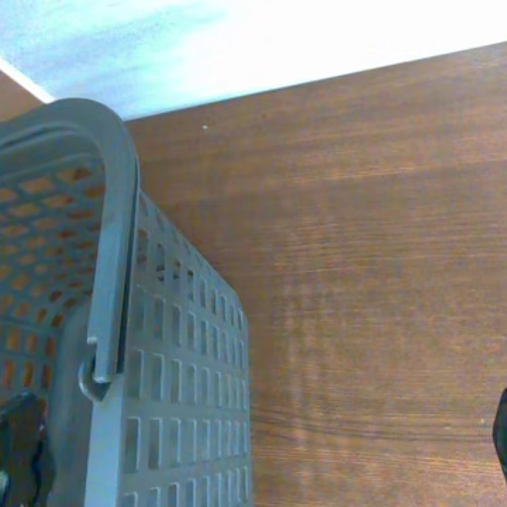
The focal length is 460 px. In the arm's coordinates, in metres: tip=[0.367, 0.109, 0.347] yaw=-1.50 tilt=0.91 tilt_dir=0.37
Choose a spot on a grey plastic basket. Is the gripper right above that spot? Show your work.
Grey plastic basket: at (16, 280)
Going straight down, the gripper lands at: (415, 438)
Error right in the picture ~ -0.352 m
Error up in the picture ~ 0.142 m
Picture right, in the arm's axes = (cos(yaw), sin(yaw)) = (cos(-1.50), sin(-1.50)) = (0.071, -0.997)
Picture up, in the arm's axes = (-sin(yaw), cos(yaw)) = (0.997, 0.071)
Move = error right * picture right + error up * picture up = -0.352 * (0.071, -0.997) + 0.142 * (0.997, 0.071) = (0.117, 0.361) m
Target = tip + move = (0.367, 0.109) + (0.117, 0.361) = (0.484, 0.470) m
Distance to move = sqrt(0.117**2 + 0.361**2) = 0.379 m
Lined up (within 0.02 m)? 0.379 >= 0.02, so no
